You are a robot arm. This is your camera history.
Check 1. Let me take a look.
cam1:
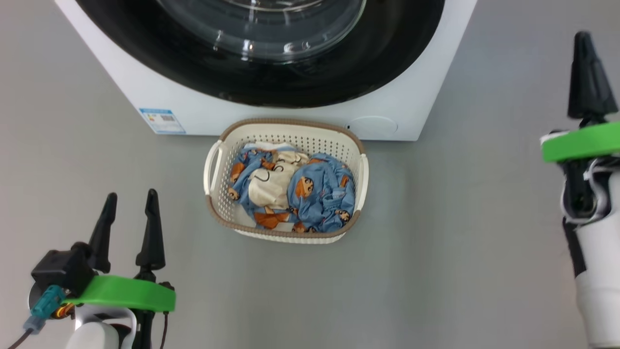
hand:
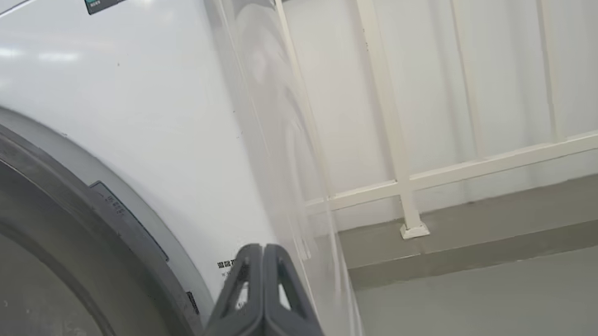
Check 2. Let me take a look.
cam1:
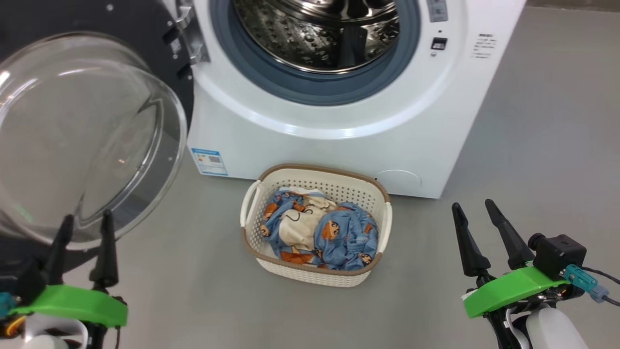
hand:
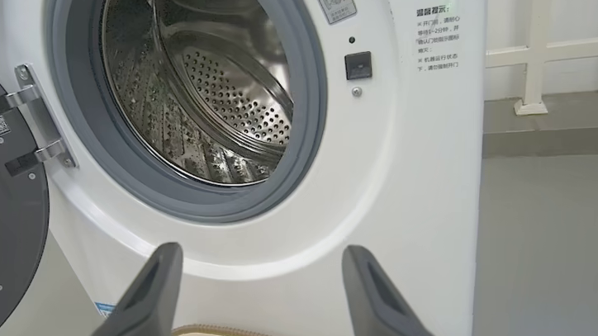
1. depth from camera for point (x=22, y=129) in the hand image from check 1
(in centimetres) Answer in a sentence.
Point (x=22, y=129) in the hand image from check 1 sits 23.1 centimetres from the camera.
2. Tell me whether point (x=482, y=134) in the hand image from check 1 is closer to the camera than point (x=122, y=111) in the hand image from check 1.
Nope
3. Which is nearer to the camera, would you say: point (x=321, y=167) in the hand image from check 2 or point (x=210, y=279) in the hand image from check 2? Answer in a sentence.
Of point (x=321, y=167) in the hand image from check 2 and point (x=210, y=279) in the hand image from check 2, nearest the camera position is point (x=321, y=167) in the hand image from check 2.
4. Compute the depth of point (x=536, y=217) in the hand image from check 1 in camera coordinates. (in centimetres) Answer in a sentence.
The depth of point (x=536, y=217) in the hand image from check 1 is 105.4 centimetres.
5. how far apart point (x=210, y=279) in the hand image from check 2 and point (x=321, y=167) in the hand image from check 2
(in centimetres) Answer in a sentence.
Point (x=210, y=279) in the hand image from check 2 and point (x=321, y=167) in the hand image from check 2 sit about 23.3 centimetres from each other.
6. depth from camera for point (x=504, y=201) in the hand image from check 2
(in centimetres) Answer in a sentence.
Measured from the camera, point (x=504, y=201) in the hand image from check 2 is 94.3 centimetres away.
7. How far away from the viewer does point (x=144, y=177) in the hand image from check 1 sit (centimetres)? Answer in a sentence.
Along the camera's viewing axis, point (x=144, y=177) in the hand image from check 1 is 24.2 centimetres out.
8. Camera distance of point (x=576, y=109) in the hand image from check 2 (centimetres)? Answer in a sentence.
Point (x=576, y=109) in the hand image from check 2 lies at roughly 108.3 centimetres from the camera.
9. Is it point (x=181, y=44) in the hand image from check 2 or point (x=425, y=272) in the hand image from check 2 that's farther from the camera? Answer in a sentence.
Measured from the camera, the farther of point (x=181, y=44) in the hand image from check 2 and point (x=425, y=272) in the hand image from check 2 is point (x=181, y=44) in the hand image from check 2.
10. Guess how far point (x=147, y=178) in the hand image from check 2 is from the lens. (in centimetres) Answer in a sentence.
The depth at point (x=147, y=178) in the hand image from check 2 is 49.6 centimetres.
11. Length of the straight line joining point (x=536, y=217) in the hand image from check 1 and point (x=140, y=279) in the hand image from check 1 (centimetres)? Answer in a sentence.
A straight line from point (x=536, y=217) in the hand image from check 1 to point (x=140, y=279) in the hand image from check 1 would be 107.3 centimetres long.
